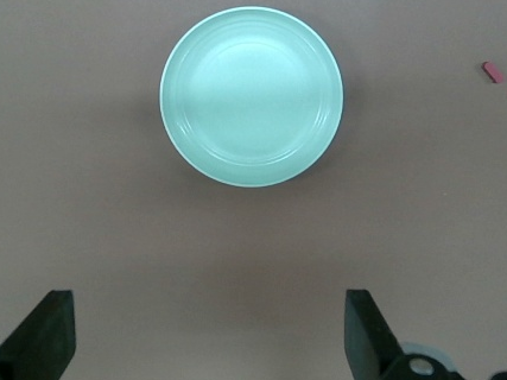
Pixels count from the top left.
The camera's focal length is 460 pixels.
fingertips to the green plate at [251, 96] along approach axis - 35.7cm
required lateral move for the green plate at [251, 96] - right
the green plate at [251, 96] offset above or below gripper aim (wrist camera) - 6.4cm up
